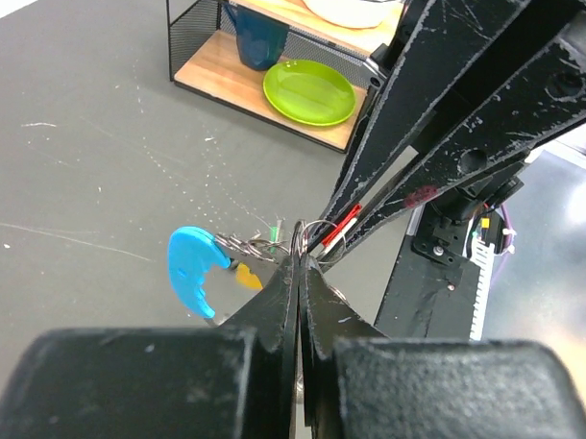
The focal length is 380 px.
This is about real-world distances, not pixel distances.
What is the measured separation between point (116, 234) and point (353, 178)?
378 millimetres

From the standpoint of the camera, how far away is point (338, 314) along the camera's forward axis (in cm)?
8.8

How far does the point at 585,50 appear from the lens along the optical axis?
3.46 inches

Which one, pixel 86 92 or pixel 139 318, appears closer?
pixel 139 318

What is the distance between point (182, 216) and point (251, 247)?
1.022 ft

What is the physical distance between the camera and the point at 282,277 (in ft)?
0.380

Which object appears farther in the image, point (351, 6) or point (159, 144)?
point (159, 144)

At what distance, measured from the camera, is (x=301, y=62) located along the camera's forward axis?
615 mm

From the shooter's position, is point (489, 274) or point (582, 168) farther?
point (582, 168)

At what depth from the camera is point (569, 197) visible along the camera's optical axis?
0.635 m

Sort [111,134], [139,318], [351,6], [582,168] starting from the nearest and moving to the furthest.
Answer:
[139,318]
[351,6]
[111,134]
[582,168]

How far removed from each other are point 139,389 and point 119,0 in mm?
815

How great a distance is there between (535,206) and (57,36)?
81.6cm

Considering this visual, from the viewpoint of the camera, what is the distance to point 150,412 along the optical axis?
1.19 inches

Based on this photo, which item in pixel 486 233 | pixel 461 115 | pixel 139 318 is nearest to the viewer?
pixel 461 115

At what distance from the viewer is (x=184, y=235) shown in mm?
195

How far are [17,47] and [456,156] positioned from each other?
0.683 m

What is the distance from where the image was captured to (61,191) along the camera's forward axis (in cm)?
45.2

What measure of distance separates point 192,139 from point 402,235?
0.326m

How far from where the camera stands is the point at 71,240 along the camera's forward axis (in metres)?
0.424

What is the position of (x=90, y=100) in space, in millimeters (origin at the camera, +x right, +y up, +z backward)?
(-290, 171, -536)

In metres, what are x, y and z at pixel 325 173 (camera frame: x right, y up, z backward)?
(0.048, 0.068, -0.553)

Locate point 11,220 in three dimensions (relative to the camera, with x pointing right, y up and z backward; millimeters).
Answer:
(-318, -1, -422)
